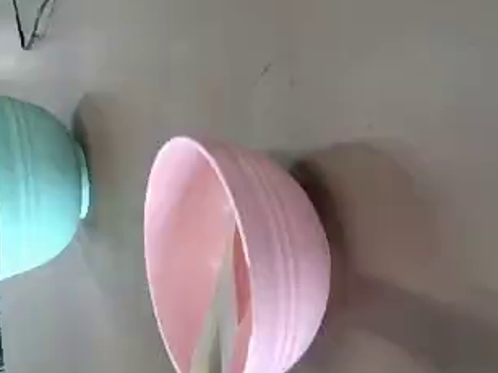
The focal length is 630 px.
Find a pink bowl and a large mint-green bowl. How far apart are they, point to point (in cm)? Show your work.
Pink bowl: at (274, 308), depth ≈ 23.4 cm
Large mint-green bowl: at (33, 179), depth ≈ 59.4 cm
Offset in the image plane ≈ 22.1 cm
Depth offset = 59.4 − 23.4 = 36.0 cm
Distance = √(offset in the image plane² + depth offset²) = √(22.1² + 36.0²) = 42.2 cm
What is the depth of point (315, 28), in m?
0.277
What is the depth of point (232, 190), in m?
0.236
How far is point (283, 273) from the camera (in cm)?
23.7
